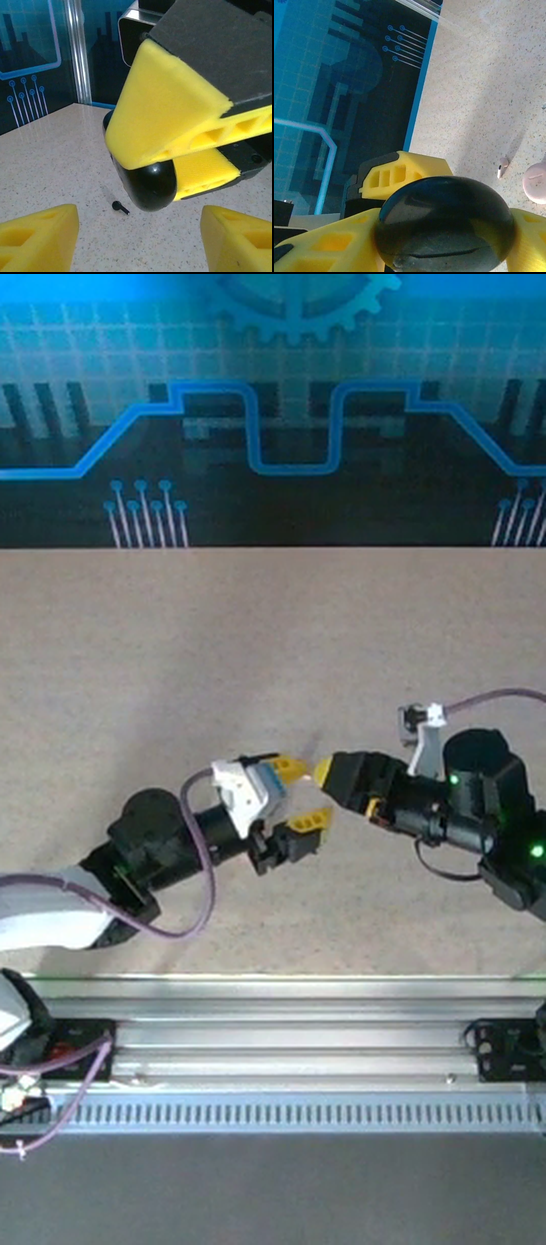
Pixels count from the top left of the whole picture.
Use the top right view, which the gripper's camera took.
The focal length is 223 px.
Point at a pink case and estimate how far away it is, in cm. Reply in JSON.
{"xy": [542, 182], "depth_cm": 25.9}
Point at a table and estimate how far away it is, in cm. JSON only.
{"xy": [531, 68], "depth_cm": 33.9}
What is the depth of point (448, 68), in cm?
58.5
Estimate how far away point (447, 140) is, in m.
0.511
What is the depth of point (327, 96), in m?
0.659
